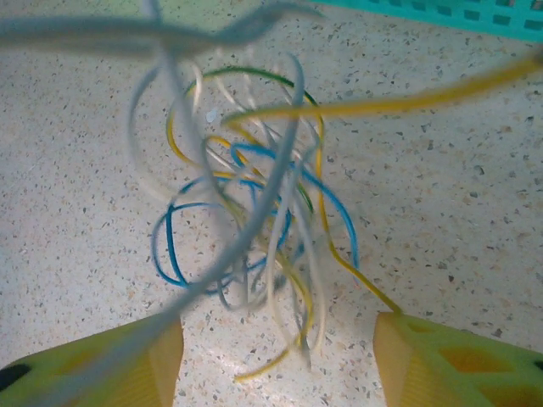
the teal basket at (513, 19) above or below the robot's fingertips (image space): above
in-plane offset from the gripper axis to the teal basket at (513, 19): right by 9 cm; up by 8 cm
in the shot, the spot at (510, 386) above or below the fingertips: below
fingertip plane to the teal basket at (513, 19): 7 cm
